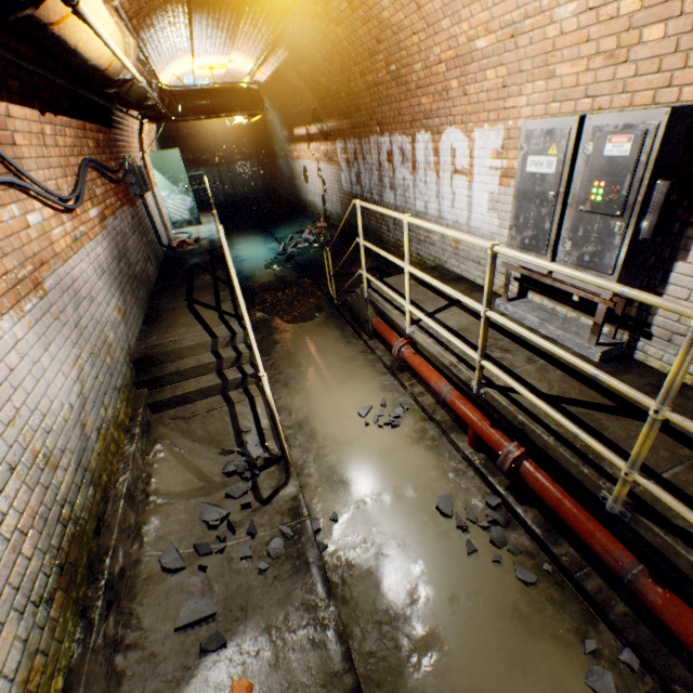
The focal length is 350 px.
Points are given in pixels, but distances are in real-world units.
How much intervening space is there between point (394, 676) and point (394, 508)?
1.17 m

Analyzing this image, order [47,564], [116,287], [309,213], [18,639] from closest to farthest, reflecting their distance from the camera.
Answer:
[18,639] < [47,564] < [116,287] < [309,213]

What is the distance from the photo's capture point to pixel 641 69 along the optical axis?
7.96ft

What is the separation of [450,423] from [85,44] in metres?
4.15

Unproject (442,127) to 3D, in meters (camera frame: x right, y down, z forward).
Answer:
(1.26, -2.89, 4.57)

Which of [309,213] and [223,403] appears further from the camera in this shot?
[309,213]

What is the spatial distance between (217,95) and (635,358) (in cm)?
823

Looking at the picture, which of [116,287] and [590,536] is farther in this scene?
[116,287]

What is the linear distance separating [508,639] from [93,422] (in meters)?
3.51

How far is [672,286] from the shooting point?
2.70 m

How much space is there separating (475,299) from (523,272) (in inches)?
34.1

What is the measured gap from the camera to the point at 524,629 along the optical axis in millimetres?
2375

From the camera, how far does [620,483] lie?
1971 millimetres

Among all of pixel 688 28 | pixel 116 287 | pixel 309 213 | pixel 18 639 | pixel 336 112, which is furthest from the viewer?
pixel 309 213

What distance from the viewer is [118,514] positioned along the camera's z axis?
8.77 ft

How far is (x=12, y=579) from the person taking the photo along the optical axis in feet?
5.61

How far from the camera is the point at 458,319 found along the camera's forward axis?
13.4 ft

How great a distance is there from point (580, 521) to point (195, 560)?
2890 mm

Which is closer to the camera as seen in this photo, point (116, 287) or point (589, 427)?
point (589, 427)

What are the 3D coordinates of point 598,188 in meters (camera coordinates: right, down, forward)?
(1.95, -1.22, 2.69)

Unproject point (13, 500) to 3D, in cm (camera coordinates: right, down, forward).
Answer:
(-178, 82, 185)

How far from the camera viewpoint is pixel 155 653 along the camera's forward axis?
7.08ft

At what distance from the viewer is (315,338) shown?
6086 mm
